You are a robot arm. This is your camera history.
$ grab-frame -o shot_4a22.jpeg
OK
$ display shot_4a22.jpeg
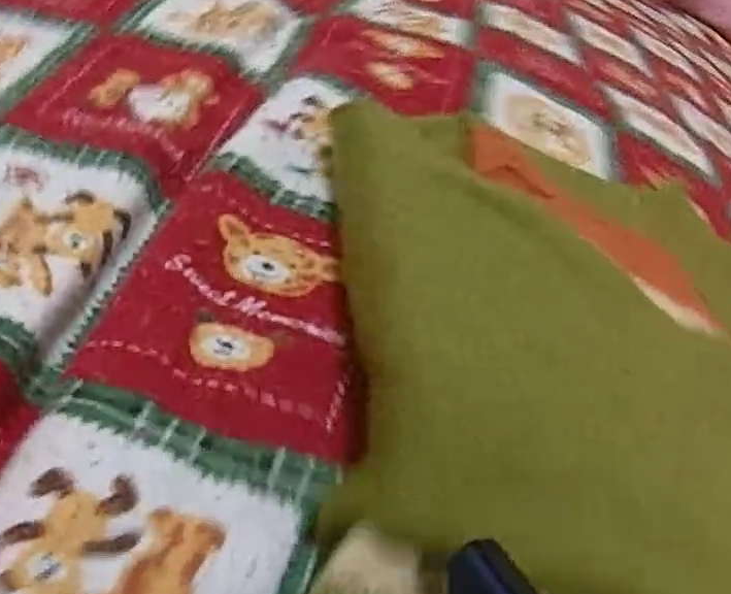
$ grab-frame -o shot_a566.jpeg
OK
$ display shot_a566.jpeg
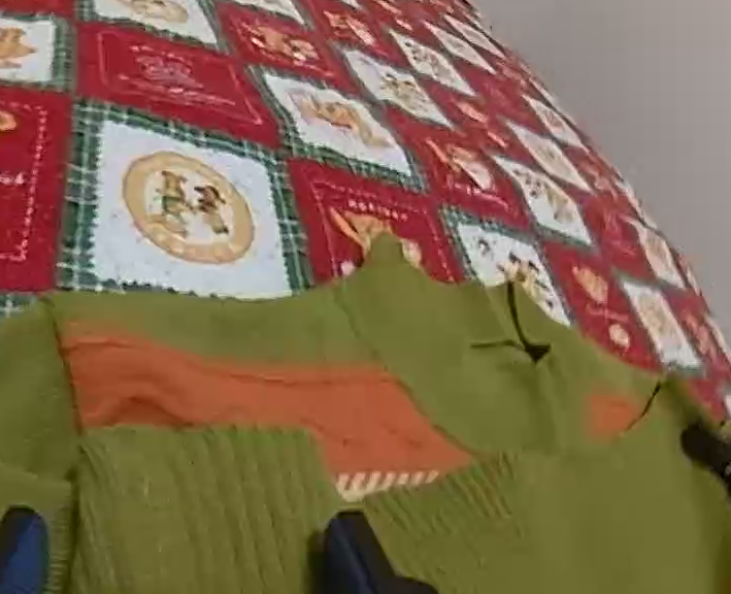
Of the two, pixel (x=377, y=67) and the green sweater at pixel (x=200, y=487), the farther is pixel (x=377, y=67).
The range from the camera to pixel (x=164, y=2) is 35 centimetres.
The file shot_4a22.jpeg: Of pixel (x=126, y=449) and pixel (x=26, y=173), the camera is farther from pixel (x=26, y=173).
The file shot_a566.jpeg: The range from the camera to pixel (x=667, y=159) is 155 centimetres.
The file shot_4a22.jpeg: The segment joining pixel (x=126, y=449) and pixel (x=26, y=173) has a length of 11 centimetres.
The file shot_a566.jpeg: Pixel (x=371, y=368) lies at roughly 21 centimetres from the camera.
